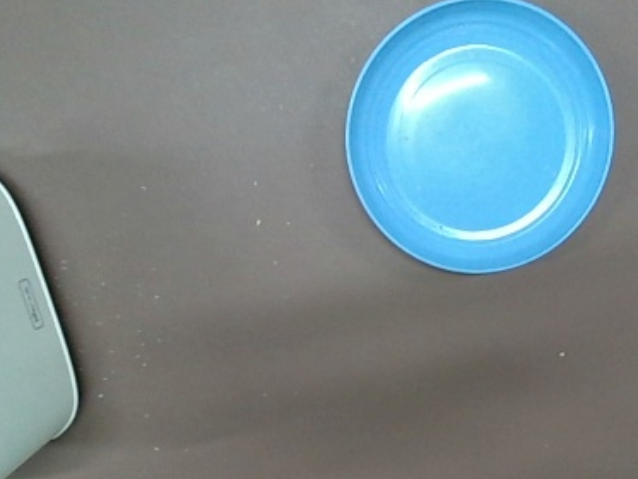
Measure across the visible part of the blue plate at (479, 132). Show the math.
True span: about 19.9 cm
Opposite edges: (346, 135), (614, 135)
Apparent span = 614 - 346 = 268 px
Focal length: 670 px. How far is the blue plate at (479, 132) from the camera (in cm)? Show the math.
Depth = focal length * true span / apparent span = 670 * 19.9 / 268 = 49.7 cm
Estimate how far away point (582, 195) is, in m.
0.51
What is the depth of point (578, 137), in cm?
49.8
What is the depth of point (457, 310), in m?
0.54
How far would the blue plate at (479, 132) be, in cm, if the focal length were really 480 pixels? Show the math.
Depth = focal length * true span / apparent span = 480 * 19.9 / 268 = 35.6 cm
